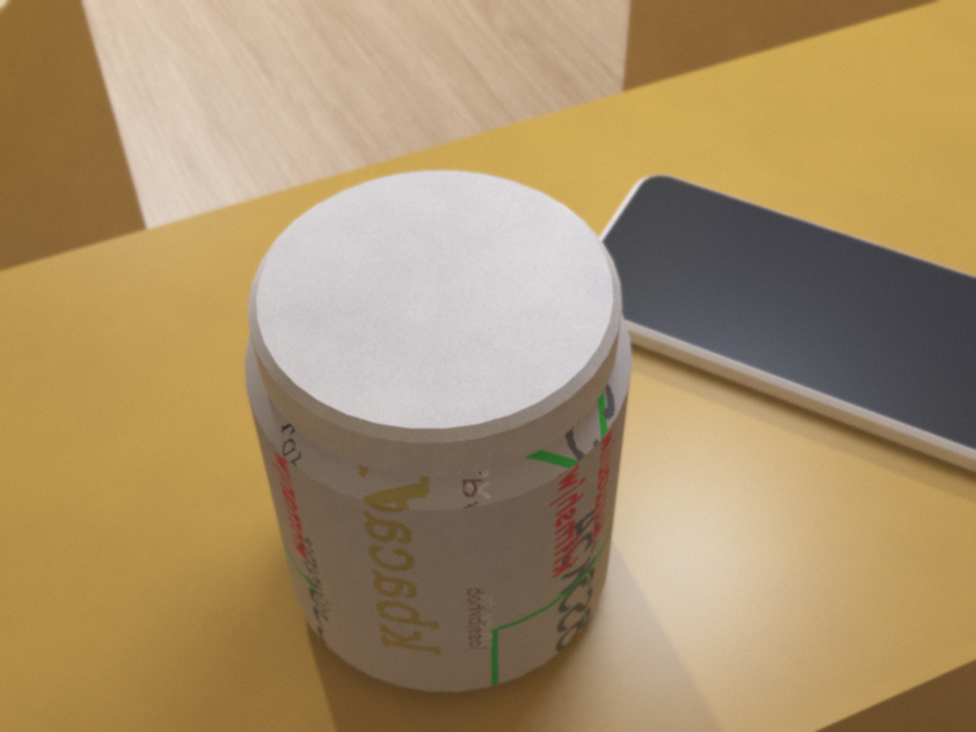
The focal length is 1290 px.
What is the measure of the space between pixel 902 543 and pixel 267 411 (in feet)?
0.605

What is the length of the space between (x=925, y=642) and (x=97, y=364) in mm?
254

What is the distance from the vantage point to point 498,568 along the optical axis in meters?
0.283

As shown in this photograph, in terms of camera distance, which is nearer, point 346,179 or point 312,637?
point 312,637

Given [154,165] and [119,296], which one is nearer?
[119,296]

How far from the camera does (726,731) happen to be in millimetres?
322

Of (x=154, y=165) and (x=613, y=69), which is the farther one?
(x=613, y=69)

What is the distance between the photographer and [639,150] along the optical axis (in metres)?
0.465

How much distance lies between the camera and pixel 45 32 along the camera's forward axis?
1.836 feet

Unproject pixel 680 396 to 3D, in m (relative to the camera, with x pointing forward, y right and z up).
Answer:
(0.391, 0.058, -0.009)

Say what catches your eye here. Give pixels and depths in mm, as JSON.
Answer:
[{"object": "jar", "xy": [441, 423], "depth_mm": 251}]

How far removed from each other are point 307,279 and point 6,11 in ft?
1.061

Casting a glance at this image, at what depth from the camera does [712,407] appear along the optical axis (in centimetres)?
38.8

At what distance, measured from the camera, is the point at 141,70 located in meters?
1.064

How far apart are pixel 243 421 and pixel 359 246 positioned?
121mm

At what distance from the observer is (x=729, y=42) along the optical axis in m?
0.711

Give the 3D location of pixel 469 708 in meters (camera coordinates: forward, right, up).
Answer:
(0.326, -0.005, -0.086)

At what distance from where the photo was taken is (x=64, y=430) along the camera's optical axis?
1.262ft
